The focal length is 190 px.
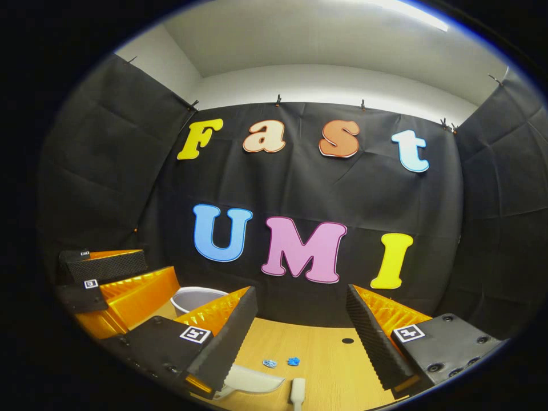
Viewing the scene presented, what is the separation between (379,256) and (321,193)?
0.314m

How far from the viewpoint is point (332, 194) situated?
0.606m

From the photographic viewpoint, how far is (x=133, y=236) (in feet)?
2.440

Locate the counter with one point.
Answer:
(323, 365)

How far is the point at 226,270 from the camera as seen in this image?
2.281 feet

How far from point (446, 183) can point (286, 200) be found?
63.2cm

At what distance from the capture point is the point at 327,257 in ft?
1.909

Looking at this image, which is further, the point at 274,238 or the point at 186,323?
the point at 274,238

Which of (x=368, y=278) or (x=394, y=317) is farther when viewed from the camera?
(x=368, y=278)

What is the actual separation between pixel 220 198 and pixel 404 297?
838 mm

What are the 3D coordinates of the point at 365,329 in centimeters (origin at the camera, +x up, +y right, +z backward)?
(-8.3, 5.2, -7.9)

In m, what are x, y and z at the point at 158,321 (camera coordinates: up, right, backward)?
(-0.063, -0.061, -0.062)

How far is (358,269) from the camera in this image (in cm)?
54.9

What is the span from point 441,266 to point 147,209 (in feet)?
4.479

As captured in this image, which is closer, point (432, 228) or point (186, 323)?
point (186, 323)

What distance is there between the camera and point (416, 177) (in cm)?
53.1

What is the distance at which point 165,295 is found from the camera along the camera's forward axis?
4.66 inches

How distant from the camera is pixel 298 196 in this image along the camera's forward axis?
635mm
